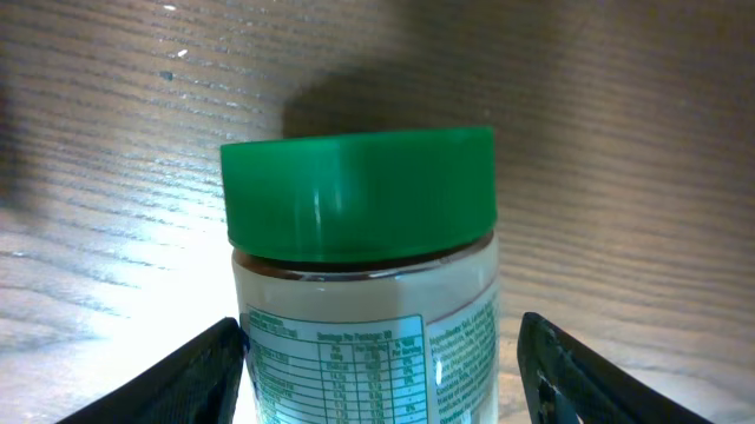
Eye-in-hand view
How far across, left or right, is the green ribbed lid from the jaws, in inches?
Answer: left 0.1 inches
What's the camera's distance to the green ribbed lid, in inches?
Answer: 2.6 inches
